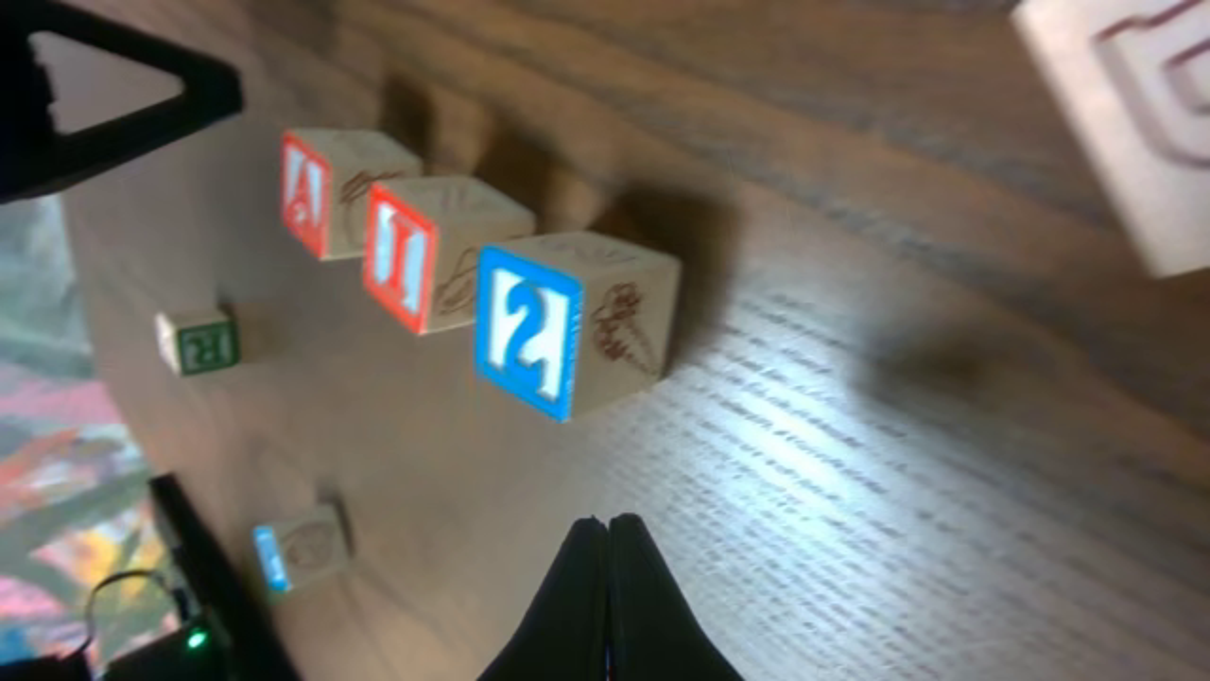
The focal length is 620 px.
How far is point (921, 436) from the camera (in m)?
0.10
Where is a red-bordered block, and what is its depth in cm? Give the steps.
Location: (305, 167)
Edge pixels: (307, 146), (307, 246)
Size in the image = 246 − 146 = 100 px
Real size ≈ 2.9 cm
Distance = focal length × real size / size in the image = 620 × 2.9 / 100 = 18.0 cm
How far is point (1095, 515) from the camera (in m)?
0.09
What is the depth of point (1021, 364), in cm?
9.1
